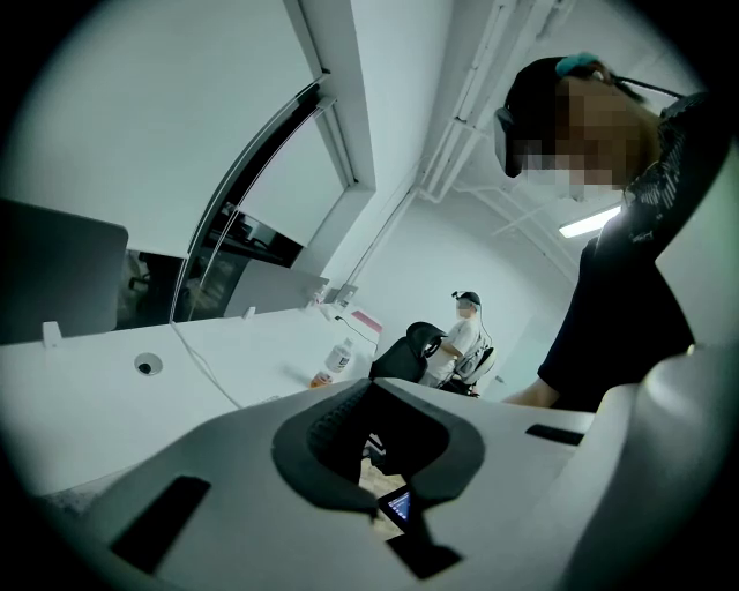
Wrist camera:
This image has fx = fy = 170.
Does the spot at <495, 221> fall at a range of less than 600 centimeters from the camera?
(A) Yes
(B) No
A
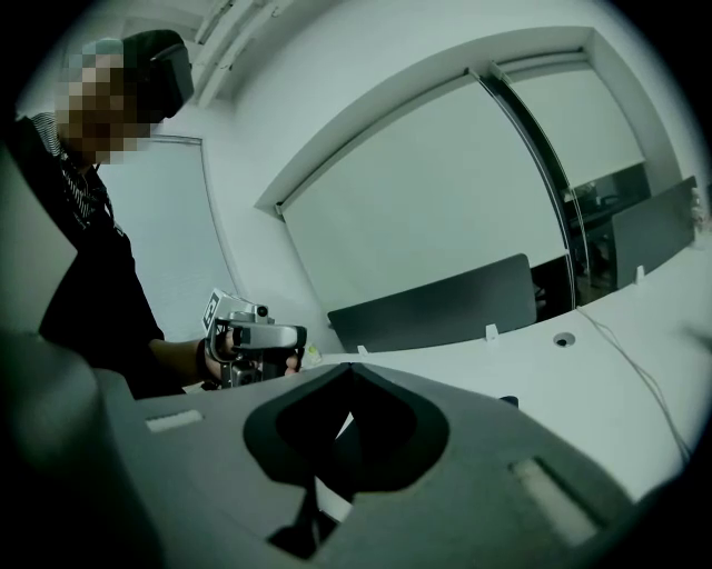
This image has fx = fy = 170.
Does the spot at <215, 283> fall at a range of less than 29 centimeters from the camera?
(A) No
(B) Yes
A
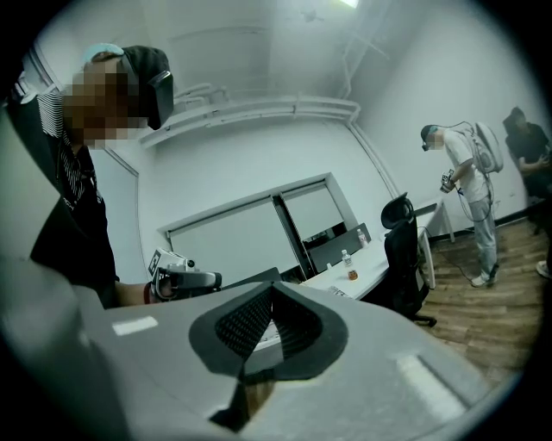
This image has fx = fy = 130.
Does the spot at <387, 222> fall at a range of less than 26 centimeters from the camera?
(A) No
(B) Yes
A
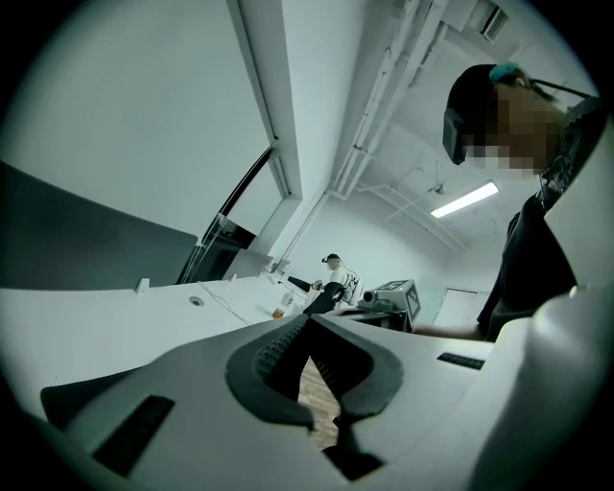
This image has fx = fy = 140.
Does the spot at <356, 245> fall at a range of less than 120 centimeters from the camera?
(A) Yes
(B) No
B
